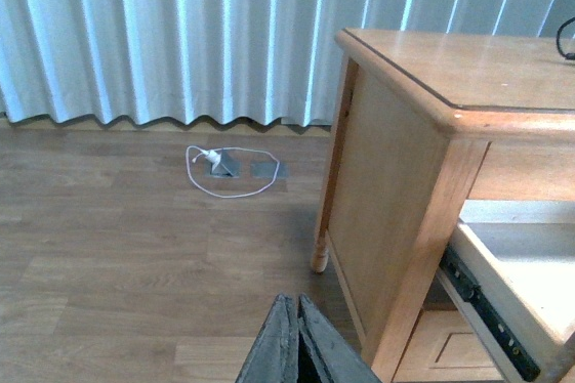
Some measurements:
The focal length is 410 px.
The approach depth from the fingertips to the drawer @ x=505, y=273 is about 8.7 inches.
Centering the tool tip on the drawer @ x=505, y=273 calls for a sideways translation of 8.9 inches to the right.
